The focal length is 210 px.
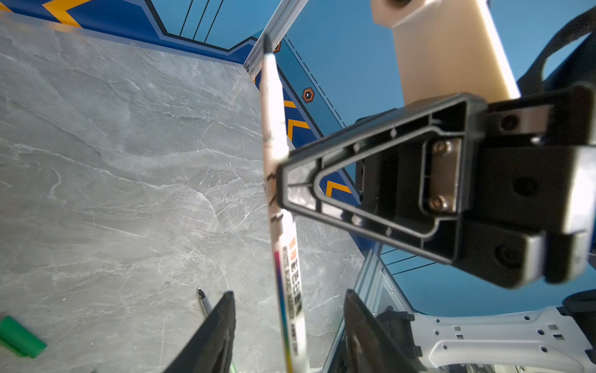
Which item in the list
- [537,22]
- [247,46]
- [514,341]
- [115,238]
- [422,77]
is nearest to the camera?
[422,77]

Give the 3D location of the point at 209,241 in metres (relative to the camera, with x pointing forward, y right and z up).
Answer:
(0.349, -0.135, -0.092)

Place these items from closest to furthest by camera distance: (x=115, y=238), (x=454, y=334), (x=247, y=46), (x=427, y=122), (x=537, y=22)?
(x=427, y=122)
(x=115, y=238)
(x=454, y=334)
(x=537, y=22)
(x=247, y=46)

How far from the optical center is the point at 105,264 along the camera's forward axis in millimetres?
252

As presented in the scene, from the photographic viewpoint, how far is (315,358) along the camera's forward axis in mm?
383

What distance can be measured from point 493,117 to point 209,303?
1.167 feet

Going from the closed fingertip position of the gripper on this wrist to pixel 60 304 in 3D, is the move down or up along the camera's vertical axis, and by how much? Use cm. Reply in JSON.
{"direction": "down", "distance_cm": 6.7}

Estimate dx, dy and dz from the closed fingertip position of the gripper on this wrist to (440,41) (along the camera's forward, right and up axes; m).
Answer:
(0.003, 0.070, 0.112)

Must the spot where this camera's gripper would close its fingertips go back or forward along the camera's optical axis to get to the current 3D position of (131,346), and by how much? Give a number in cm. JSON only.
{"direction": "forward", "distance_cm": 14.1}

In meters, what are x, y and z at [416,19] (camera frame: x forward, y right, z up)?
(0.100, 0.060, 0.073)

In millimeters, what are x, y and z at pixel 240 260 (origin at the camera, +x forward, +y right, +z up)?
(371, -89, -129)

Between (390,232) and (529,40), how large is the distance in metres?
0.649

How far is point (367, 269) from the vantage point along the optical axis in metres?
0.635

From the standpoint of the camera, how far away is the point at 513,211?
7.7cm

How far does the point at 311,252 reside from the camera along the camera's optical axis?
504mm

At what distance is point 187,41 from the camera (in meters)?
0.547

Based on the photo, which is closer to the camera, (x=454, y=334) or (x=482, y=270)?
(x=482, y=270)

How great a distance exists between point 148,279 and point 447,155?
0.337 metres

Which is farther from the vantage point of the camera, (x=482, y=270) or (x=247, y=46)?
(x=247, y=46)

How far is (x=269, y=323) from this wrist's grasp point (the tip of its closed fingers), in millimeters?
314

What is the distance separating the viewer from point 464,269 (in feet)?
0.286

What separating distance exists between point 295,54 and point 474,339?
751mm

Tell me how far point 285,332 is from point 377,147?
77mm

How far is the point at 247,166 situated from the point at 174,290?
276mm

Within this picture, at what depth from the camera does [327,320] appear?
0.442 metres

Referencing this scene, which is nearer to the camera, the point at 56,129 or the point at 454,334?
the point at 56,129

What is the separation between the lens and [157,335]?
25.4 centimetres
